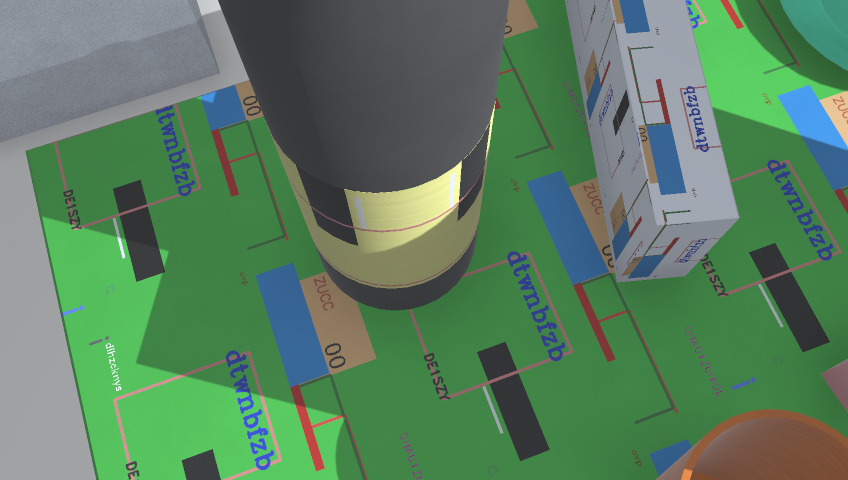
From the viewpoint of this photo, the spot at <841, 389> is 408 mm away.
From the viewpoint of this photo, the spot at <489, 184> is 460 mm away.
From the viewpoint of this photo, the spot at <39, 191> is 462 mm away.
From the viewpoint of this photo, the spot at <474, 231> is 400 mm away.
From the viewpoint of this photo, the spot at <416, 217> is 317 mm away.
From the viewpoint of this photo, the spot at <115, 18> is 1292 mm away.
